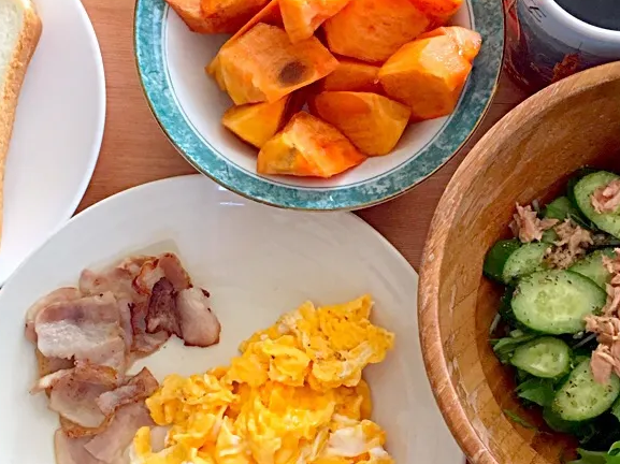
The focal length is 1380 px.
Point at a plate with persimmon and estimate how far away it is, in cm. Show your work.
Location: (318, 31)
Opposite edges: (134, 47), (502, 15)
Size in the image = √((502 - 134)² + (47 - 15)²) = 369 px
Real size ≈ 15.7 cm
Depth = focal length × real size / size in the image = 1380 × 15.7 / 369 = 58.7 cm
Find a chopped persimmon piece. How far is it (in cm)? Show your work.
Location: (270, 64)
Opposite edges: (216, 71), (333, 57)
Size in the image = √((333 - 216)² + (71 - 57)²) = 118 px
Real size ≈ 5.0 cm
Depth = focal length × real size / size in the image = 1380 × 5.0 / 118 = 58.5 cm
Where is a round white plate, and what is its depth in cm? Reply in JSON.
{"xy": [243, 304], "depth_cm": 63.9}
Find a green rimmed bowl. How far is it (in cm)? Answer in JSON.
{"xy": [192, 53], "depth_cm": 60.3}
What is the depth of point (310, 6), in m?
0.562
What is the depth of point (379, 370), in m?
0.628
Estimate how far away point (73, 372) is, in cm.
62.3
